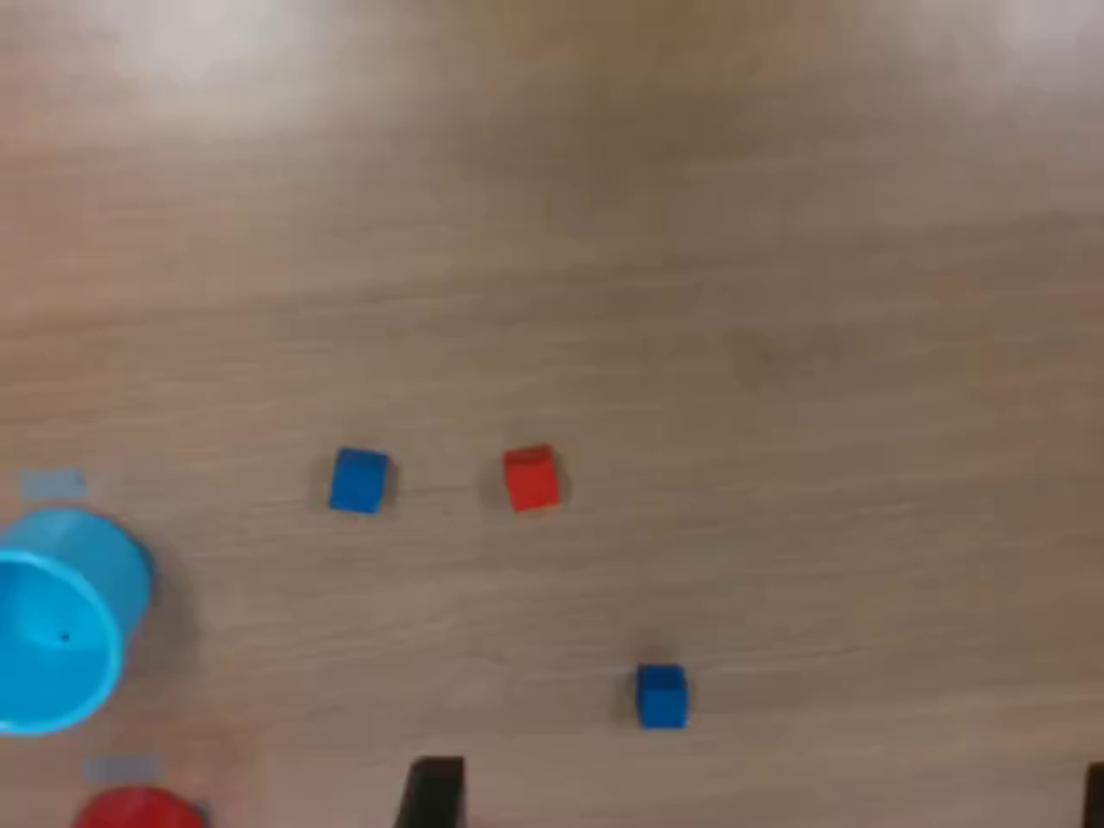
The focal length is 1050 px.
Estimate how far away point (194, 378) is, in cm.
54.6
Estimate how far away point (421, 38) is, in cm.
50.2
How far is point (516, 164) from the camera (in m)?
0.522
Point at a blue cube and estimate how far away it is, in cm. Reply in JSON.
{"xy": [661, 682], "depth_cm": 59.5}
